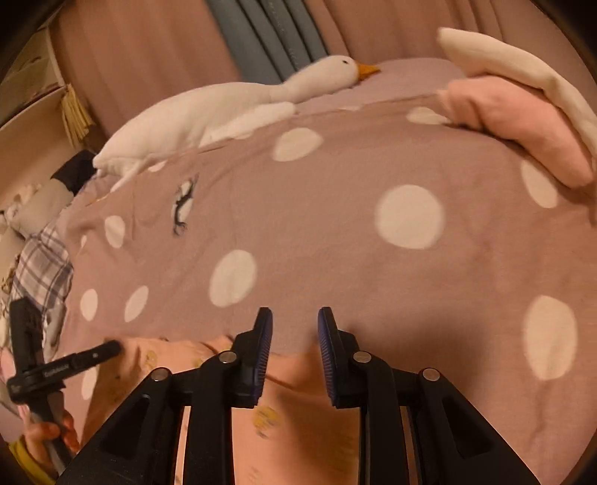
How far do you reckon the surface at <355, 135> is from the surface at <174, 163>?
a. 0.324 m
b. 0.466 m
a

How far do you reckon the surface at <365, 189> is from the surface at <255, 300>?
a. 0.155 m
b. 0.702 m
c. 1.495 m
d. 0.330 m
a

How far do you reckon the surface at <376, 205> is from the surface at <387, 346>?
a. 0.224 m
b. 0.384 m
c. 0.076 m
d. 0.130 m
d

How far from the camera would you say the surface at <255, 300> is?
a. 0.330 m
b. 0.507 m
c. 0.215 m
c

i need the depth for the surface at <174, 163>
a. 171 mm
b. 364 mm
b

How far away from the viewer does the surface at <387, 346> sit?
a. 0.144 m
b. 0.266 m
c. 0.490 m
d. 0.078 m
a

